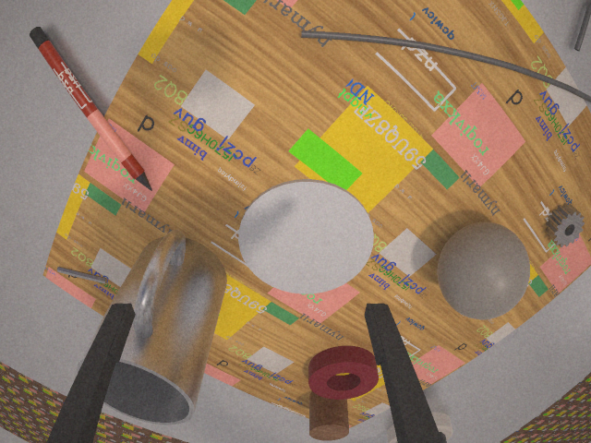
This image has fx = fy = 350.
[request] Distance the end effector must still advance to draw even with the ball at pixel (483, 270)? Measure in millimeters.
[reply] That'd be 52 millimeters.
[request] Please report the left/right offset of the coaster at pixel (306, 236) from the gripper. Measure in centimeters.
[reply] I'd say 3.2 centimeters to the right.
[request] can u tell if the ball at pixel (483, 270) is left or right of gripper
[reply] It's right for the ball at pixel (483, 270).
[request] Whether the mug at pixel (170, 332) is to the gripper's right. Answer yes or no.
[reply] No.
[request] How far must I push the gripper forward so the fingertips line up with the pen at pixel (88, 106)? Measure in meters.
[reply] Looks like 0.121 meters.
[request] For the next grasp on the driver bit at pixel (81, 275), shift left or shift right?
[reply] It's left for the driver bit at pixel (81, 275).
